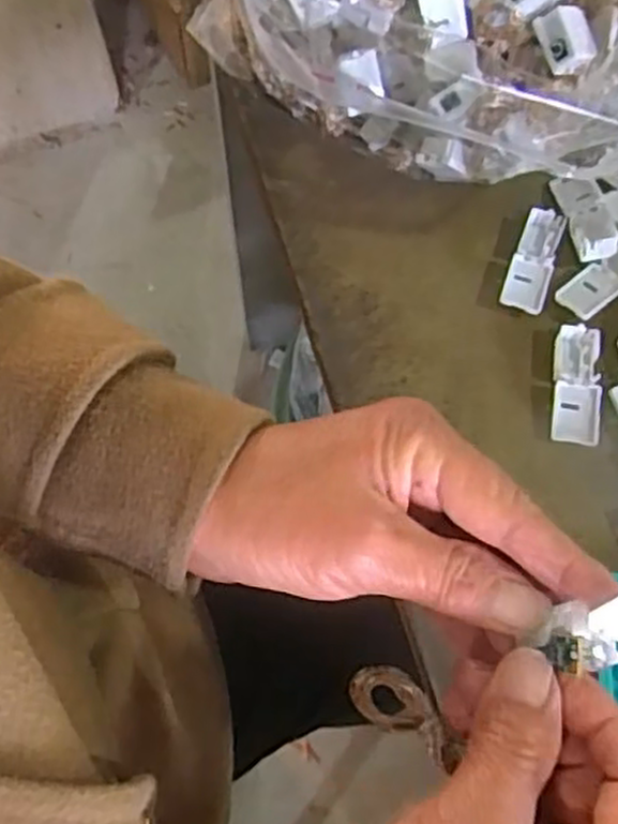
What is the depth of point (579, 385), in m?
0.355
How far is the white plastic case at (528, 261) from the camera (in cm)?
38.7
